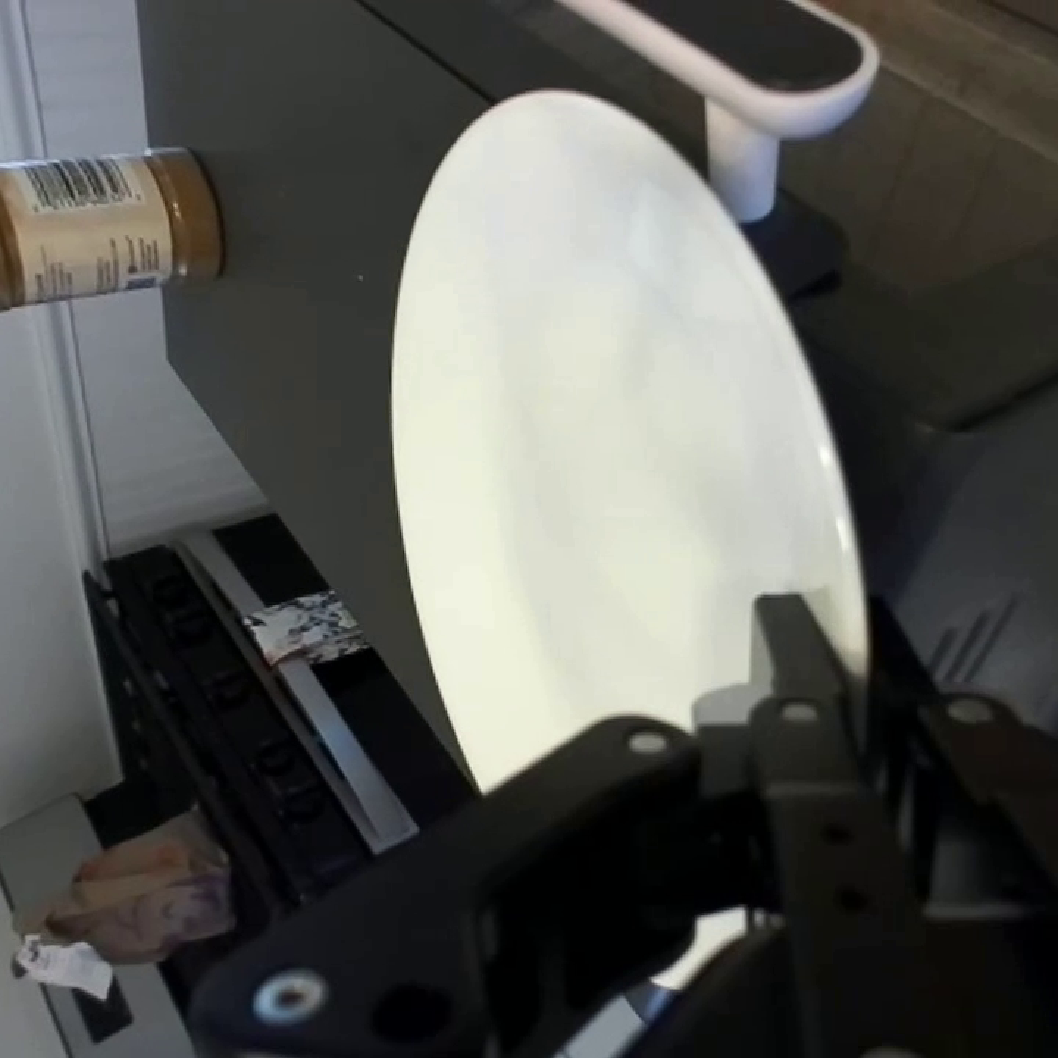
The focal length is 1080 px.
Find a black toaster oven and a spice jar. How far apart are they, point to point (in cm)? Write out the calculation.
Black toaster oven: at (301, 249), depth ≈ 31.3 cm
Spice jar: at (34, 234), depth ≈ 32.6 cm
Difference in the image plane ≈ 8.5 cm
Depth difference = 32.6 - 31.3 = 1.3 cm
Straight-line distance = sqrt(difference in the image plane^2 + depth difference^2) = sqrt(8.5^2 + 1.3^2) = 8.6 cm
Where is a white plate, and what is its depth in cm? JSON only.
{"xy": [592, 398], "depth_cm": 20.2}
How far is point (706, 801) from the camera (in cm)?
12.1
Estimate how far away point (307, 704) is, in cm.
157.8
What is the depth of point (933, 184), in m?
0.22
